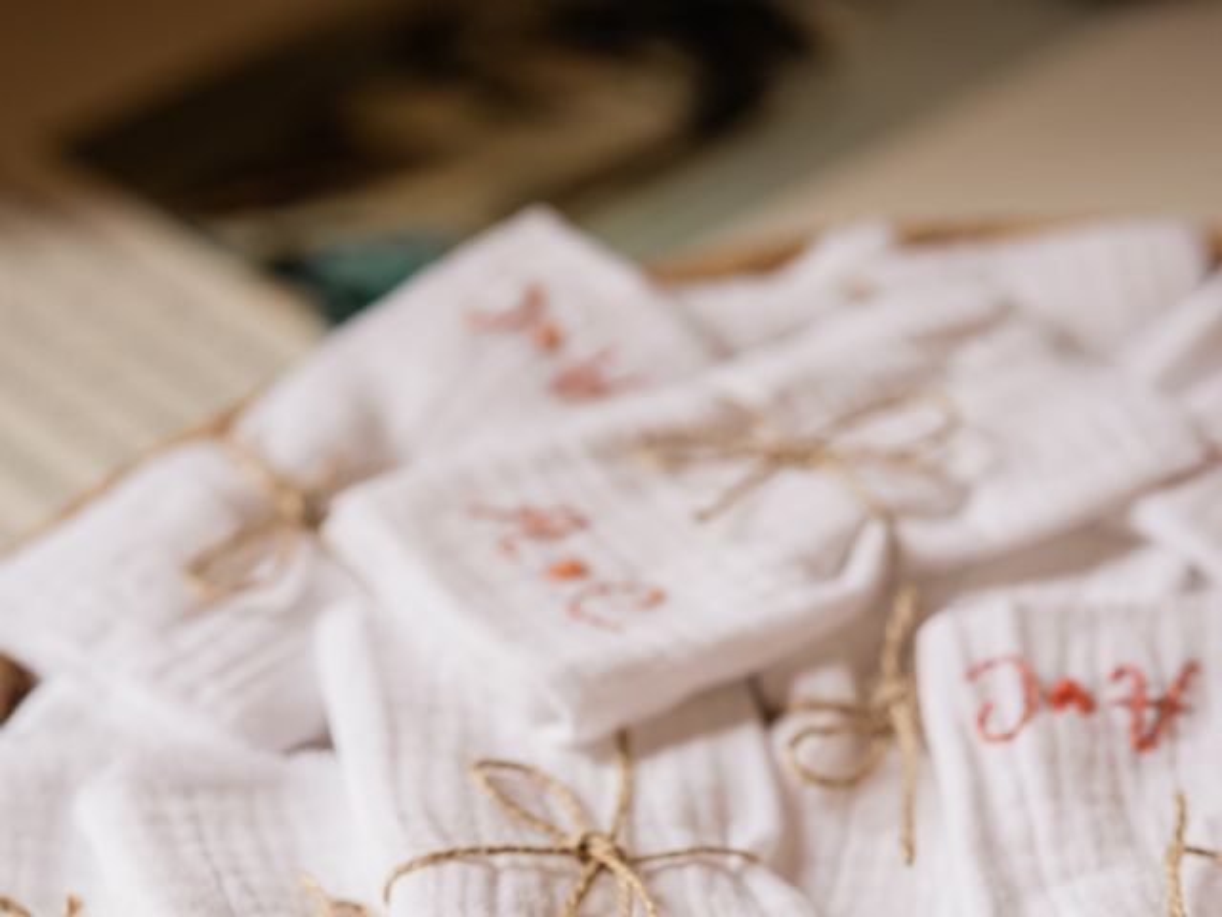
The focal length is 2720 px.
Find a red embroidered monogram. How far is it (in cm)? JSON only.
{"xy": [1085, 702], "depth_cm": 40.3}
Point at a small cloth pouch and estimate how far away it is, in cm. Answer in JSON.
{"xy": [779, 541], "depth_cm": 43.1}
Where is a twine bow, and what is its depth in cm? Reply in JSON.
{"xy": [804, 451], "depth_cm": 44.7}
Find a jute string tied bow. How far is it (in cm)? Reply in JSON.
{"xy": [902, 621], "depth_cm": 42.5}
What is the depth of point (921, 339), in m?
0.47
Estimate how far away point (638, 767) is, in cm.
40.6
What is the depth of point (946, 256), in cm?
50.2
